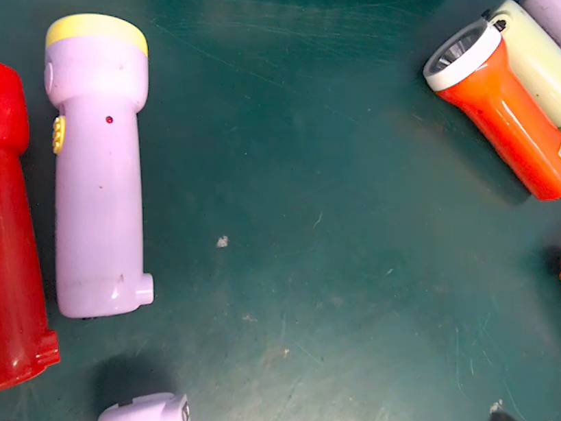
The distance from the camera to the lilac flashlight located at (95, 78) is 18.9 cm.
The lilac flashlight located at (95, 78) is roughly 3.3 cm across.
